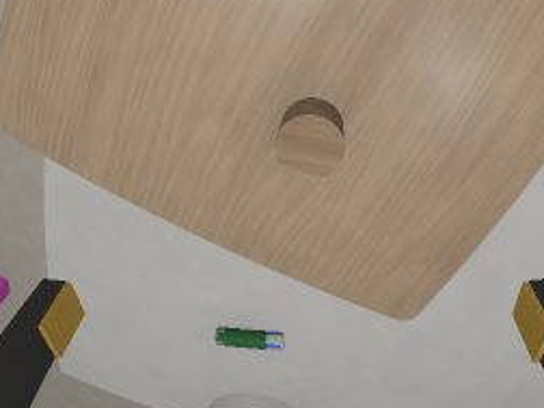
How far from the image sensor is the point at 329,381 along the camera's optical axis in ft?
1.107

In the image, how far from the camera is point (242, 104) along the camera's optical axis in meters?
0.223

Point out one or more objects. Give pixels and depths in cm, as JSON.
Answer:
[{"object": "battery", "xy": [249, 337], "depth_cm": 30.2}, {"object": "cylinder", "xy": [309, 139], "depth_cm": 19.8}]

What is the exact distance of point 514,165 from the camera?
218mm

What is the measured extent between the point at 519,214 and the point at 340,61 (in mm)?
150

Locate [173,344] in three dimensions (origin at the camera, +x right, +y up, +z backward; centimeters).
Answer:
(-8.3, -11.5, -33.6)

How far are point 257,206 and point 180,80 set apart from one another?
8.5 centimetres

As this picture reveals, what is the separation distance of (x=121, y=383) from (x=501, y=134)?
391mm

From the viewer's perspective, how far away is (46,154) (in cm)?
25.6

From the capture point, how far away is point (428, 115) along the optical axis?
8.33 inches

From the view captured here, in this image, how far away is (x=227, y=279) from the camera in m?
0.290

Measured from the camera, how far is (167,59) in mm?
215

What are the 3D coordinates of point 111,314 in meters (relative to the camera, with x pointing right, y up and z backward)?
(-0.134, -0.090, -0.328)

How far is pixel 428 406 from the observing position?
0.349m

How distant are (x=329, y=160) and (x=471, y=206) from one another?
0.329ft
